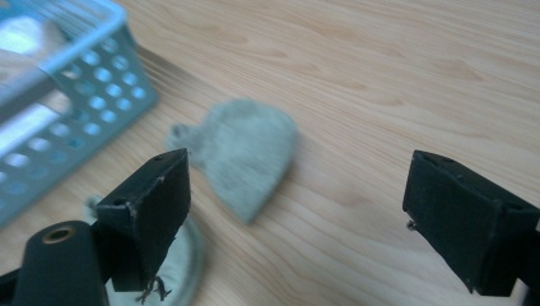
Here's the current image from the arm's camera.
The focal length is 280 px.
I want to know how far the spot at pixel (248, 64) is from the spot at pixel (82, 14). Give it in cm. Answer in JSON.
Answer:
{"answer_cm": 14.5}
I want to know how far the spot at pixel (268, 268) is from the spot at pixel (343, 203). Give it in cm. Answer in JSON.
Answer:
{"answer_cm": 6.5}
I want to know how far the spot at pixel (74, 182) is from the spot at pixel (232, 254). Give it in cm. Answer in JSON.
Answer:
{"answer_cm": 13.7}
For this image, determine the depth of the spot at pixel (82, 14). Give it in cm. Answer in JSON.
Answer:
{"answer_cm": 22.8}
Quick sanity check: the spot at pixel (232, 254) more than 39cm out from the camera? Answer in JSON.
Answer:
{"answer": false}
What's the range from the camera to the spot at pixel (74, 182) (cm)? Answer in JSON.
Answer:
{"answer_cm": 21.0}
